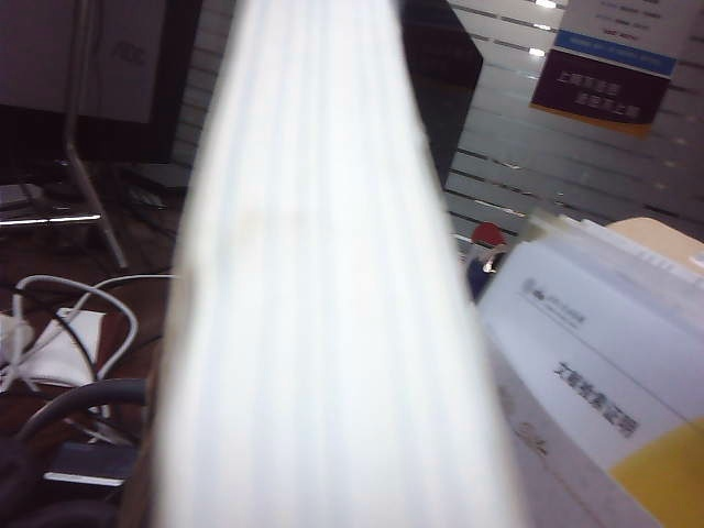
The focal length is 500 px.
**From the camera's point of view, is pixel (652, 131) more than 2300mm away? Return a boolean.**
False

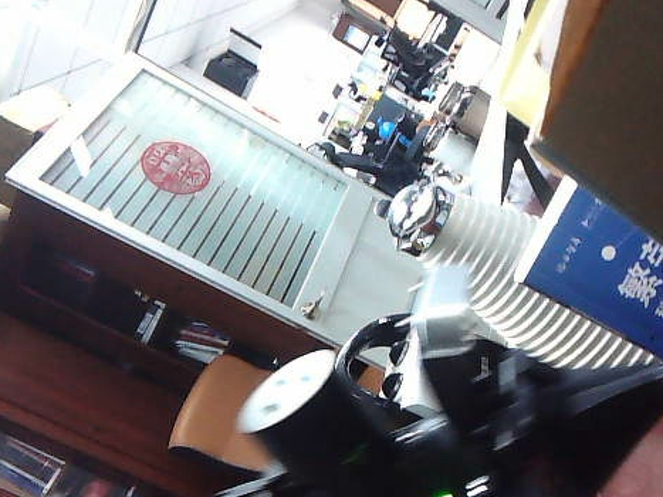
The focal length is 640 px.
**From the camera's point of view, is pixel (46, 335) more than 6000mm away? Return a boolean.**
False

